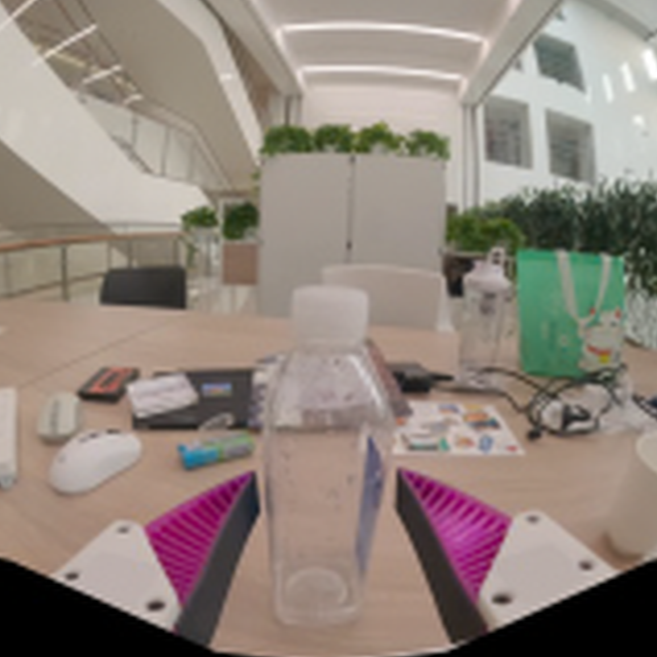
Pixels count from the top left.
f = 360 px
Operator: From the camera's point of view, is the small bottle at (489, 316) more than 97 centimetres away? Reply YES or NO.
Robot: NO
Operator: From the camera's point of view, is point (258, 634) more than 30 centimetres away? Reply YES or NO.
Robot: NO
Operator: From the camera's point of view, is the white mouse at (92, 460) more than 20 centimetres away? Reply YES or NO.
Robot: YES
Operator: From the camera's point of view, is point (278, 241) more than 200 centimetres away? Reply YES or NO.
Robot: YES
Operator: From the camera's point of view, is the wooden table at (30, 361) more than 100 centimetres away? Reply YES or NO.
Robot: NO
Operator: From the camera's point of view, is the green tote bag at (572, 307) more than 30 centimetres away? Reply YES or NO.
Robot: YES
